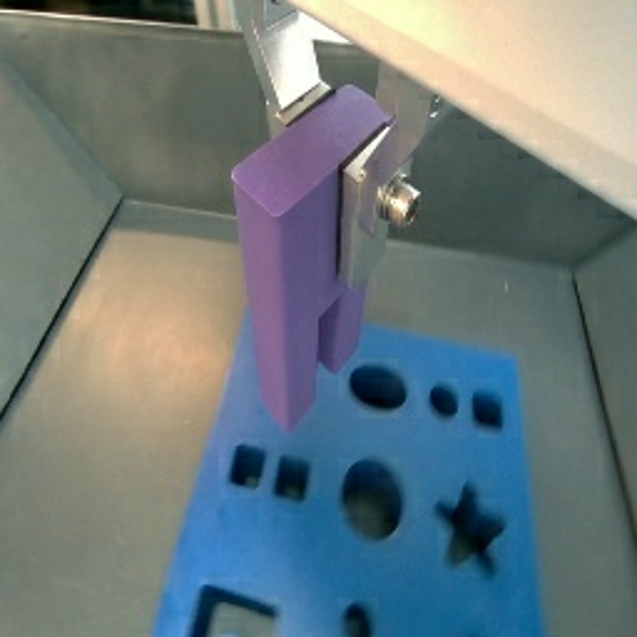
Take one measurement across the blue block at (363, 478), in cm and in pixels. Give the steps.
Physical size ≈ 22.9 cm
Edges: (200, 478), (526, 478)
Size in the image = 526 − 200 = 326 px
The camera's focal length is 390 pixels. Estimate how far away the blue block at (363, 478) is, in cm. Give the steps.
Distance from the camera = focal length × physical size ÷ size in the image = 390 × 22.9 ÷ 326 = 27.4 cm
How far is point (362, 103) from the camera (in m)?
0.130
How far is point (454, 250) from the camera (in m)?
0.443
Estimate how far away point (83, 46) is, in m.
0.396
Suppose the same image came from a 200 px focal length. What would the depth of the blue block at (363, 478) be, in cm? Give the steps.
Distance from the camera = focal length × physical size ÷ size in the image = 200 × 22.9 ÷ 326 = 14.0 cm
